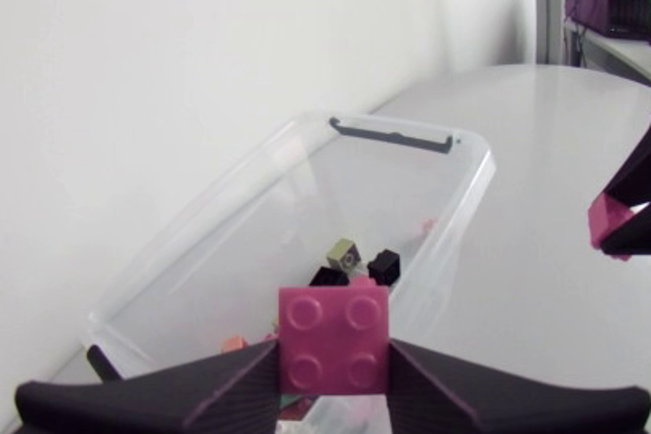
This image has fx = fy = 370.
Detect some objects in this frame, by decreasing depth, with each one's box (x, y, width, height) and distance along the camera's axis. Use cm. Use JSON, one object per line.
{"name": "light green toy brick", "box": [326, 239, 33, 34], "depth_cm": 39.9}
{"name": "black toy brick", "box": [309, 266, 41, 20], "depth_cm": 39.1}
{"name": "black toy brick", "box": [367, 250, 34, 36], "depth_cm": 36.9}

